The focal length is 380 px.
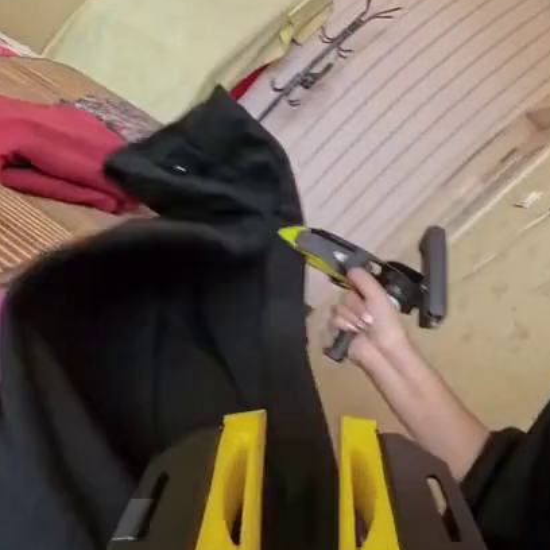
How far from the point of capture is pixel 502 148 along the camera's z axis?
2.08 meters

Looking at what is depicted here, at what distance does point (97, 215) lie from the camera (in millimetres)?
439

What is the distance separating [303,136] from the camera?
224.0 centimetres

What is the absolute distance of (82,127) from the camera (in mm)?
496

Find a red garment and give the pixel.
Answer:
[31,150]

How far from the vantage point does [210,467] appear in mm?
87

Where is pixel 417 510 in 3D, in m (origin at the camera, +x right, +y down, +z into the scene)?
(0.033, 0.052, 0.071)

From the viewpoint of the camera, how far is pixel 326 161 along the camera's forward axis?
2.27m

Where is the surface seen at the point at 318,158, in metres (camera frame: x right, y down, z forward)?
(0.240, -0.693, 2.269)

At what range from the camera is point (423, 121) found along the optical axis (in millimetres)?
2153

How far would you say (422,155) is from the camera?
86.53 inches
